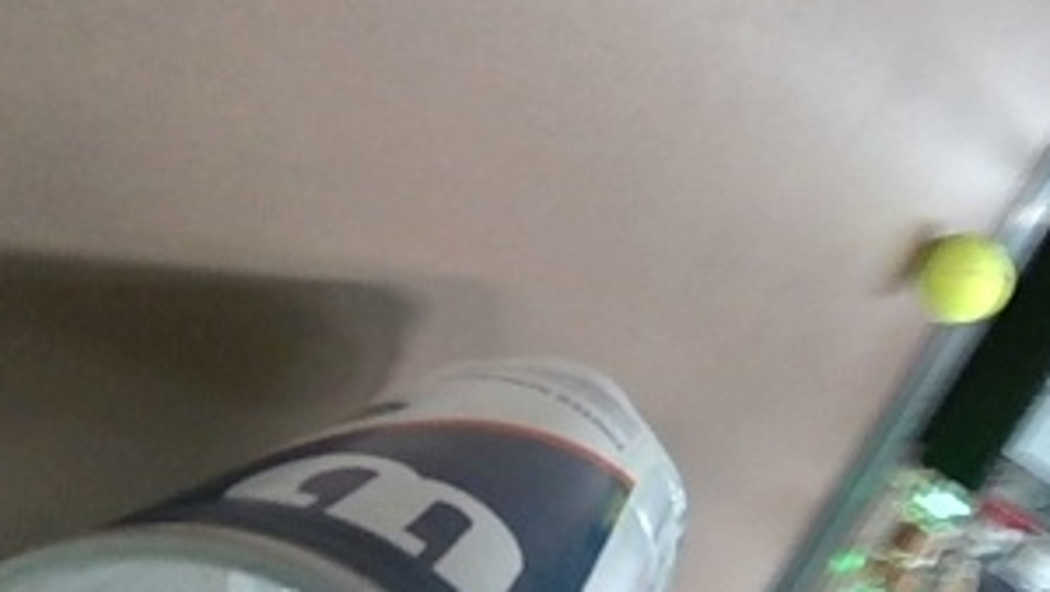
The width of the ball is 0.062 m.
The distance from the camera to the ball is 0.874 m.
